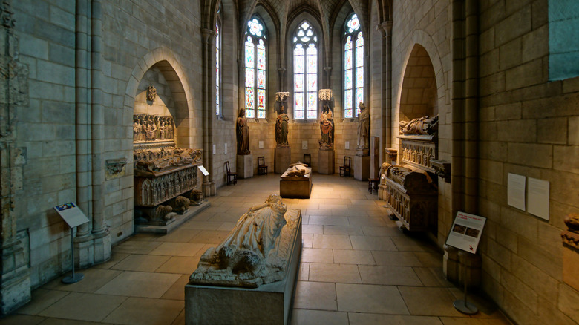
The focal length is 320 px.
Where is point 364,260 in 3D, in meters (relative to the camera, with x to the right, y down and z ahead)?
(1.16, 1.51, 4.89)

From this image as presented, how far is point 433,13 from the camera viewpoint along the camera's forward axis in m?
5.34

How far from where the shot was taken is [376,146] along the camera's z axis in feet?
35.4

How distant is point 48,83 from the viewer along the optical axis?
13.8 feet

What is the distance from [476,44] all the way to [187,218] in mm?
6248

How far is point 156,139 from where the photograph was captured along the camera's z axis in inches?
304

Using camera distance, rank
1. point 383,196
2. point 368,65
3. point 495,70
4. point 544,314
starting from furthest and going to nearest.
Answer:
point 368,65 → point 383,196 → point 495,70 → point 544,314

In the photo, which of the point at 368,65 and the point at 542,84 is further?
the point at 368,65

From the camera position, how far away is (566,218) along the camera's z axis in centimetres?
246

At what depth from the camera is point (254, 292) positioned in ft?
9.40

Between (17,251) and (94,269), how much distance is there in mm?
1096

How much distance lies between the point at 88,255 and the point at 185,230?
1.95 metres

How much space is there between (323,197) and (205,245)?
4.77 metres

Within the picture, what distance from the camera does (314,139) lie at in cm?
1600

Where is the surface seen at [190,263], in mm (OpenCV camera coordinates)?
(-1494, 1528, 4797)

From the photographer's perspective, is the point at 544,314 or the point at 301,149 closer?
the point at 544,314

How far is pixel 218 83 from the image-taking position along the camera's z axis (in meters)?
12.7

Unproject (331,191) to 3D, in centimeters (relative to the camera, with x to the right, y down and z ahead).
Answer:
(139, 97, 1056)

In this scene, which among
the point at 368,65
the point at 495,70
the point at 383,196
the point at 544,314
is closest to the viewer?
the point at 544,314

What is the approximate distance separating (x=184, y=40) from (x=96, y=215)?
523cm

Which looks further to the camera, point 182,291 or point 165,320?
point 182,291

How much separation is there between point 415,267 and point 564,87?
118 inches

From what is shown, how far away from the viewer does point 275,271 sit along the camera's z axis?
3121mm
